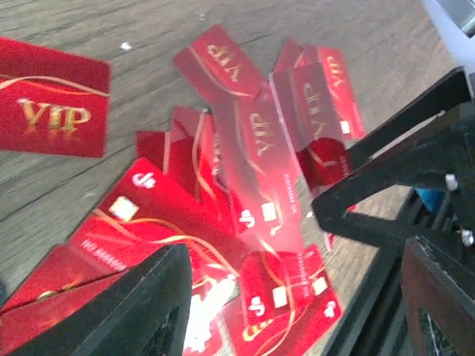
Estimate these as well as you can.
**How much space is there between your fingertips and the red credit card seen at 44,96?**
Around 15.5 cm to the red credit card seen at 44,96.

